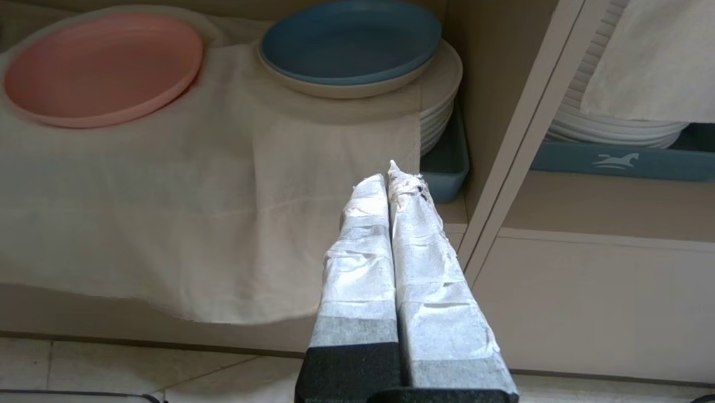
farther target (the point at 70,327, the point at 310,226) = point at 70,327
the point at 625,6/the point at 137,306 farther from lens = point at 137,306
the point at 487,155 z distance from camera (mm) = 357
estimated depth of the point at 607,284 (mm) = 469
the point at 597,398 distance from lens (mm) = 681
